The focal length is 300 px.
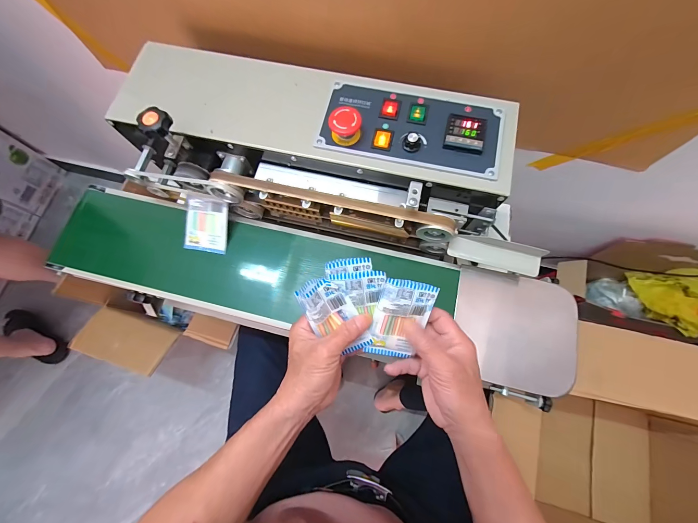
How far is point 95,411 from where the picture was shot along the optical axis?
100.4cm

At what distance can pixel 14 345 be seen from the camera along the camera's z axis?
38.07 inches

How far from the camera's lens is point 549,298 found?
0.421m

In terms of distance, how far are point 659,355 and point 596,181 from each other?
0.486 m

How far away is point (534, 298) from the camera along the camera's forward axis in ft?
1.403

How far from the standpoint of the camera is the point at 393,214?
0.379m

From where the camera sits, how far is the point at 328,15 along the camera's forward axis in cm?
61.2

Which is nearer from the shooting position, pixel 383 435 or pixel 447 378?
pixel 447 378

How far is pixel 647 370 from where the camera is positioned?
2.173ft

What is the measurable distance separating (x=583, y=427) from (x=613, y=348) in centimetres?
20.6

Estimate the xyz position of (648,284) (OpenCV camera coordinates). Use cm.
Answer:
(84.6, 6.4, 83.5)

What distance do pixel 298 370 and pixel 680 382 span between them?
80.7 cm

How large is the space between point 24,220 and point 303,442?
1381 millimetres

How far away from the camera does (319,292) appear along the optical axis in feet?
1.087

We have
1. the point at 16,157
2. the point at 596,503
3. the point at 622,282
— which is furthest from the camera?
the point at 16,157

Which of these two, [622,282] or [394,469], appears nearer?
[394,469]

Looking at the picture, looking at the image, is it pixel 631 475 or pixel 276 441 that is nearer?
pixel 276 441

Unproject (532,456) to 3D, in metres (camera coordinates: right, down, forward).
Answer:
(0.292, 0.311, 0.472)

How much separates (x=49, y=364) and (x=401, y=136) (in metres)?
1.345

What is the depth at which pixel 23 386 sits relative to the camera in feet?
3.190

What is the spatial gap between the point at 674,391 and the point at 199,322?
3.641 ft

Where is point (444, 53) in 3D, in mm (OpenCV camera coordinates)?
(222, -484, 690)

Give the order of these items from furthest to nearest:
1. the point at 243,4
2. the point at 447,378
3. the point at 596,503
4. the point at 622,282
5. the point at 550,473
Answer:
1. the point at 622,282
2. the point at 550,473
3. the point at 596,503
4. the point at 243,4
5. the point at 447,378
